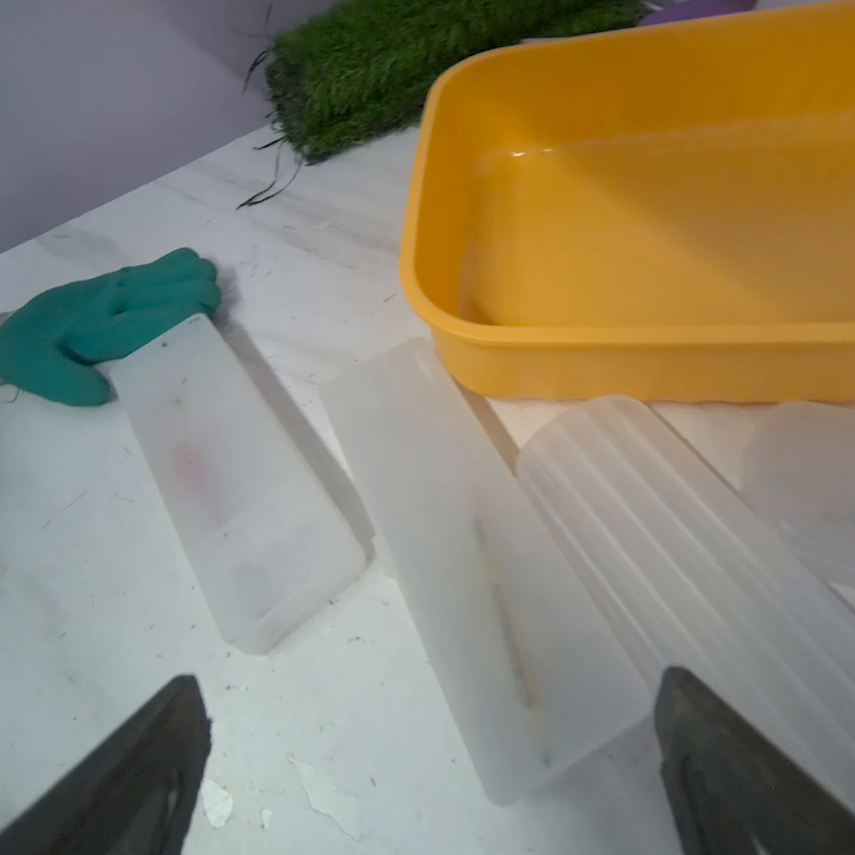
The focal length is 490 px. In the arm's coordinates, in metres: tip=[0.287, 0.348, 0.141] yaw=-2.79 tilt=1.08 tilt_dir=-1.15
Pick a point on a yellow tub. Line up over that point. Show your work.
Yellow tub: at (807, 202)
Spot straight below the gripper: (463, 747)
Offset right in the picture ≈ 0.236 m
Offset up in the picture ≈ 0.281 m
Picture right, in the arm's axes = (cos(yaw), sin(yaw)) = (cos(-2.79), sin(-2.79)) = (-0.939, -0.344)
Picture up, in the arm's axes = (-sin(yaw), cos(yaw)) = (0.344, -0.939)
Move = offset right · picture right + offset up · picture up = 0.236 · (-0.939, -0.344) + 0.281 · (0.344, -0.939) = (-0.125, -0.345) m
Target = tip + move = (0.287, 0.348) + (-0.125, -0.345) = (0.162, 0.003) m
Distance to move = √((-0.125)² + (-0.345)²) = 0.367 m
Lined up before moving (within 0.02 m)? 0.367 ≥ 0.02, so no
